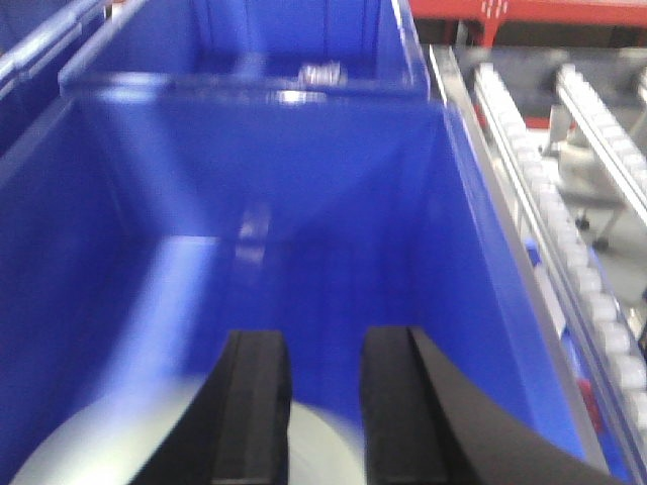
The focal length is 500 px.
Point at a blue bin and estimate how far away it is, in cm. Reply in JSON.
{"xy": [356, 45], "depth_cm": 88.5}
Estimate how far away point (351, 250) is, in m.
0.558
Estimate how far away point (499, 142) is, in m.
0.798
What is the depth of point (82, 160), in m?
0.453
